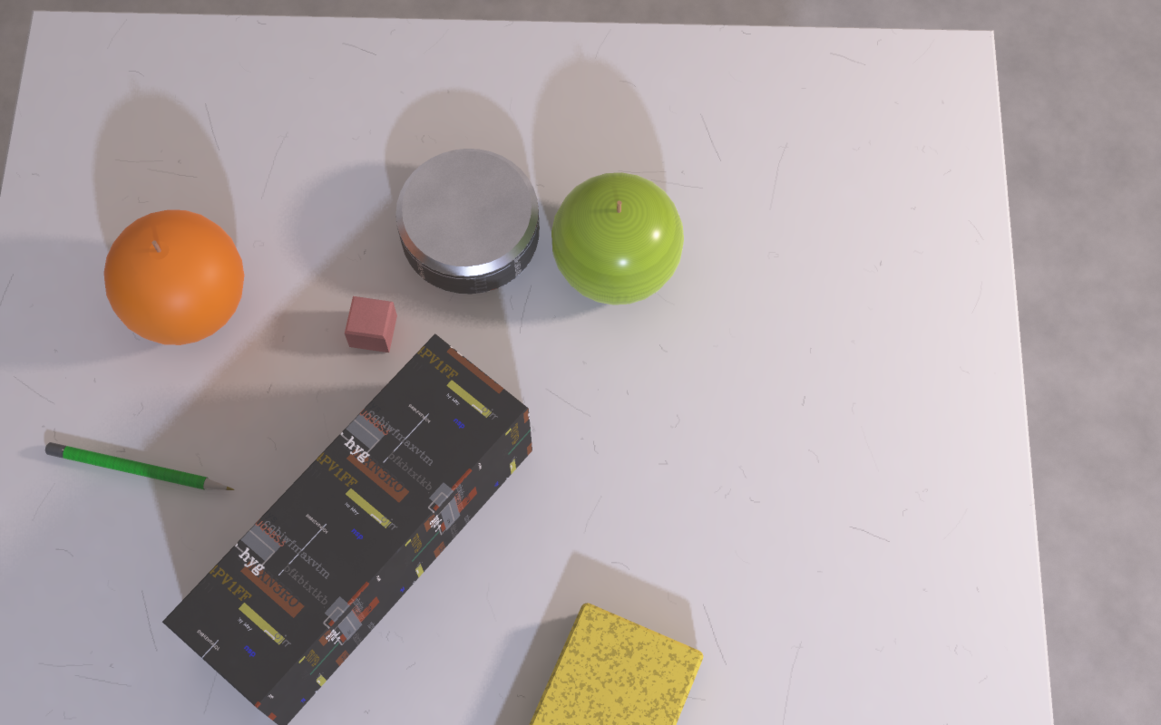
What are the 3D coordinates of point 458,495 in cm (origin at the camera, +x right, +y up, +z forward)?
(-6.5, -7.1, 82.3)

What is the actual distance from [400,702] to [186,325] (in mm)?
244

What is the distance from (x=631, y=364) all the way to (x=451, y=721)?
0.232m

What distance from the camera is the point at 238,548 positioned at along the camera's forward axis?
79.7 centimetres

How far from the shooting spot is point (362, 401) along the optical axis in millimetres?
906

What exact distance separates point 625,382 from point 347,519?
0.644 ft

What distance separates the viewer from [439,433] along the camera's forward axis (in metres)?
0.820

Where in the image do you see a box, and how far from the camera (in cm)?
(355,531), 80.0 cm

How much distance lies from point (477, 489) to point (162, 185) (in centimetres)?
29.4

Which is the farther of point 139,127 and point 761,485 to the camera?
point 139,127

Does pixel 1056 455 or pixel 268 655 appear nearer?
pixel 268 655

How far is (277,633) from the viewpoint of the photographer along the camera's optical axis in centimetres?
78.1

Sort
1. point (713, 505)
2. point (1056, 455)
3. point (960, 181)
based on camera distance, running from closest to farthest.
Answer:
point (713, 505), point (960, 181), point (1056, 455)

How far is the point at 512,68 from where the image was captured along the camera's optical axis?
989 mm

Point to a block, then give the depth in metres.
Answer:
(371, 323), 0.898 metres

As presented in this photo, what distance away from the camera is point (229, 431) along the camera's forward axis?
0.899m

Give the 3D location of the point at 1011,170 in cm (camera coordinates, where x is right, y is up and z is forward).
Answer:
(50.5, 22.5, 179.9)

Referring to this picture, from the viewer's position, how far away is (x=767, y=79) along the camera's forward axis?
3.237 ft

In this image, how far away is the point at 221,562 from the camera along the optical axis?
0.794 metres
